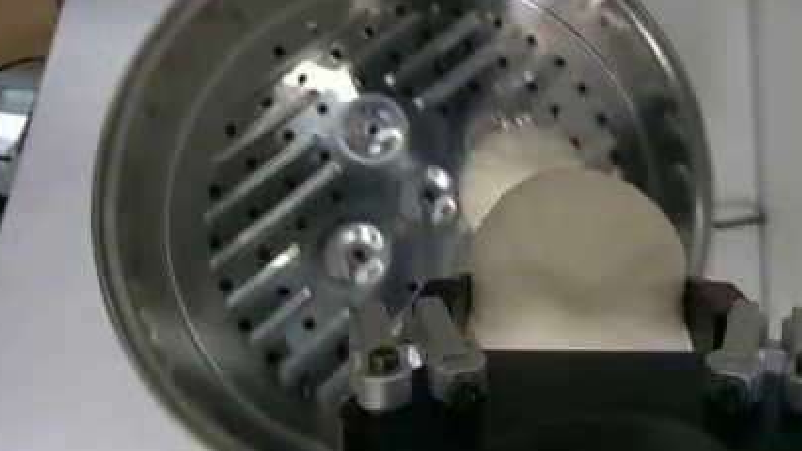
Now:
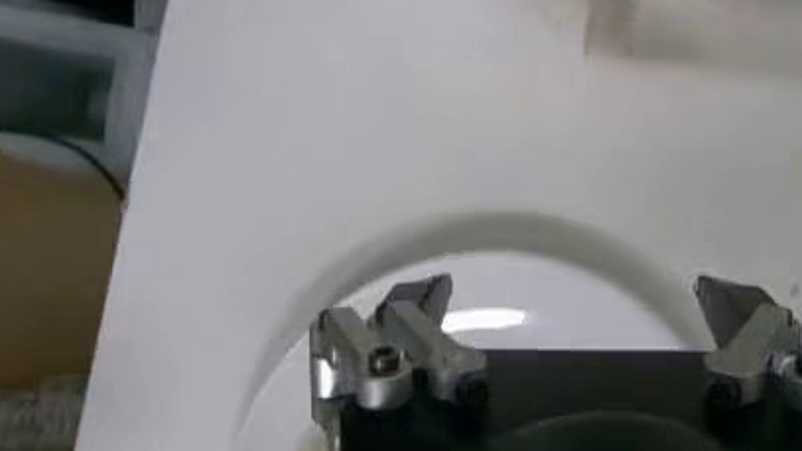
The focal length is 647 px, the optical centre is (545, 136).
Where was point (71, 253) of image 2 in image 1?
out of view
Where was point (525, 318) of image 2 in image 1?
out of view
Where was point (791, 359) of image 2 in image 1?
on the gripper
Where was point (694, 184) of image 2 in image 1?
out of view
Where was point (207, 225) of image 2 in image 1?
out of view
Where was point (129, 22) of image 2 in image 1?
out of view
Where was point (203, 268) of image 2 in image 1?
out of view
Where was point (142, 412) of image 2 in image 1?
out of view
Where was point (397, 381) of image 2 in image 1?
on the gripper
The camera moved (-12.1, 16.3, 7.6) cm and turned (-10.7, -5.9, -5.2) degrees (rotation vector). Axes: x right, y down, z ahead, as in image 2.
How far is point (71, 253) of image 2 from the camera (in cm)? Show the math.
Match in image 1: out of view, so can't triangulate
Depth by eye ~ 109.3 cm
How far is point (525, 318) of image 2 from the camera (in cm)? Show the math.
Match in image 1: out of view, so can't triangulate
Depth by eye ~ 42.0 cm
